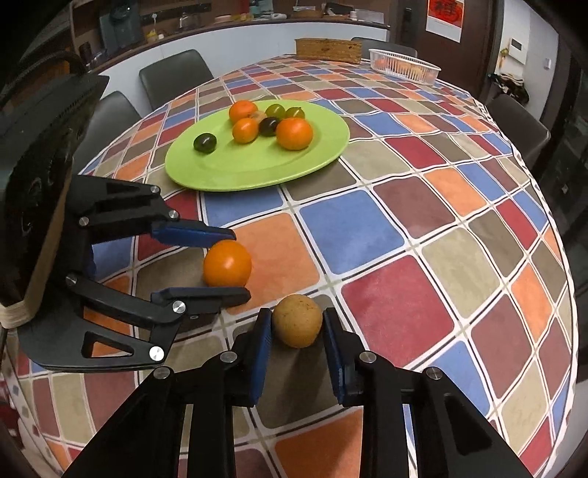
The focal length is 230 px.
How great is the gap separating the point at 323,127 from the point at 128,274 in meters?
0.266

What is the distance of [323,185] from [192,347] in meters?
0.174

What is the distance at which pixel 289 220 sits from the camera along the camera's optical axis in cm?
18.2

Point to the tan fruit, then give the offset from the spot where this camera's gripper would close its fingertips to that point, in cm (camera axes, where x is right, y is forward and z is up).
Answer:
(298, 321), offset (-0.1, -2.5, 0.4)

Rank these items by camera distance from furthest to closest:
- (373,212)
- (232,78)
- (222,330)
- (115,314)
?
(232,78)
(373,212)
(222,330)
(115,314)

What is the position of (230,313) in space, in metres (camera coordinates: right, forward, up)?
(-0.044, 0.142, -0.040)

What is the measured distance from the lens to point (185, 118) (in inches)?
13.40

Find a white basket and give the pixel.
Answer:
[404,64]

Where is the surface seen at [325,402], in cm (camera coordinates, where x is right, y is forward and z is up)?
(1.6, 11.0, -8.6)

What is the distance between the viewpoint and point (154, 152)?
0.275 m

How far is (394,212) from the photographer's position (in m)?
0.185

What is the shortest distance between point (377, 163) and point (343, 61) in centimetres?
74.7

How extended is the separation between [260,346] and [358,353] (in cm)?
3.9

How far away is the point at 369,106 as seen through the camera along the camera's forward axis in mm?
325

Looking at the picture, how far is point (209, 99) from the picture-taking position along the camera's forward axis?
393mm

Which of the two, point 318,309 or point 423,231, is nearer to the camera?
point 318,309

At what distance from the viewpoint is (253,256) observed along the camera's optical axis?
0.166 m

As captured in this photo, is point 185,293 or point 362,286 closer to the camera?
point 185,293

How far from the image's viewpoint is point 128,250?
174mm
